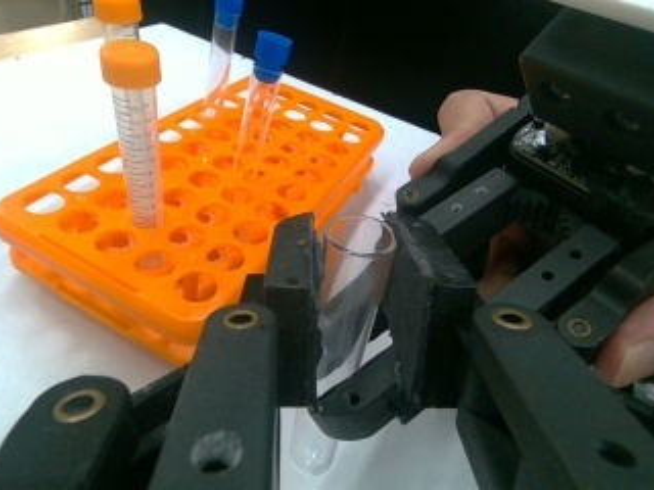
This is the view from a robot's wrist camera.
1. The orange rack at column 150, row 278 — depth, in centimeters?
19.0 centimeters
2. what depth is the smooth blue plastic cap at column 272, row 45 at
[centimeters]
19.9 centimeters
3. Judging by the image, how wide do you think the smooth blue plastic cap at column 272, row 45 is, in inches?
0.6 inches
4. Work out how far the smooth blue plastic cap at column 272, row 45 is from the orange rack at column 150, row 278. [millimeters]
117 millimeters
